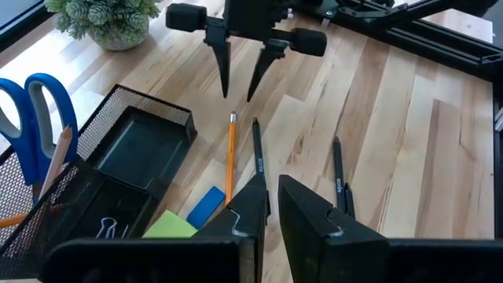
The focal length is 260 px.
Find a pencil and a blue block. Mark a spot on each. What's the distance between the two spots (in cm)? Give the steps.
Pencil: at (229, 180), depth ≈ 31.4 cm
Blue block: at (214, 197), depth ≈ 30.0 cm
Gap across the image ≈ 2.5 cm
Depth gap = 31.4 − 30.0 = 1.4 cm
Straight-line distance = √(gap across the image² + depth gap²) = √(2.5² + 1.4²) = 2.9 cm
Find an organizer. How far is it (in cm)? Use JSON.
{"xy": [93, 192], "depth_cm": 28.6}
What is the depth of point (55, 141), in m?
0.320
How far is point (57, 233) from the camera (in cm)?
26.6
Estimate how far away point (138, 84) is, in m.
0.376
